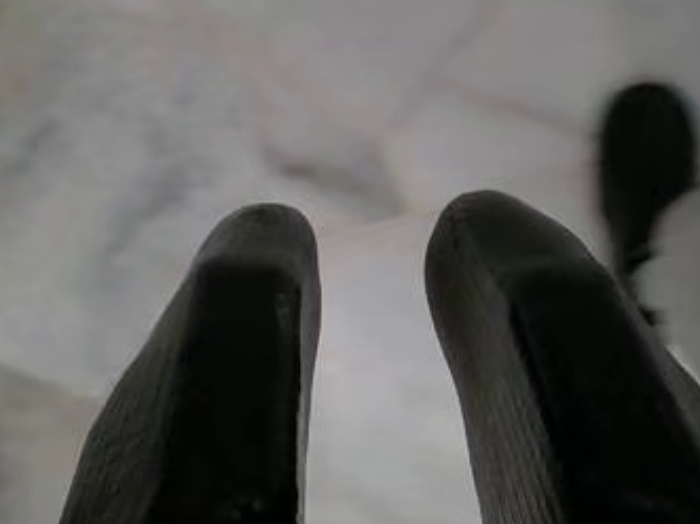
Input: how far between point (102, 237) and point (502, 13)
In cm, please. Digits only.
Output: 36.8
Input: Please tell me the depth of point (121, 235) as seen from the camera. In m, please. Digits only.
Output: 0.706
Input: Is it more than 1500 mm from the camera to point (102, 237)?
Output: No.
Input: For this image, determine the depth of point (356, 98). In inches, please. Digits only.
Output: 25.6
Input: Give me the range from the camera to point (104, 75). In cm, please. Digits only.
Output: 67.8
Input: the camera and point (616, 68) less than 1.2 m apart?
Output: Yes.
